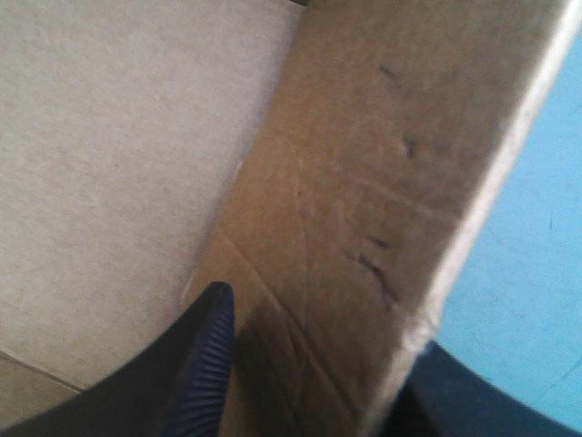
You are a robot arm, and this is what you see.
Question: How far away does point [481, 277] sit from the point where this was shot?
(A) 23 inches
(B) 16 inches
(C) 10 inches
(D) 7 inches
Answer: (D)

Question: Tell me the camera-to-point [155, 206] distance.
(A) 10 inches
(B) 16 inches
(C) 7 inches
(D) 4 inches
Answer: (C)

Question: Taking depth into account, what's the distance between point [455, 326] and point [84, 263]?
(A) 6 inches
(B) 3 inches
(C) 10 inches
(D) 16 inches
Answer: (A)

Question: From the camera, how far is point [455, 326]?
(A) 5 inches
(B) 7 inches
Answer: (B)

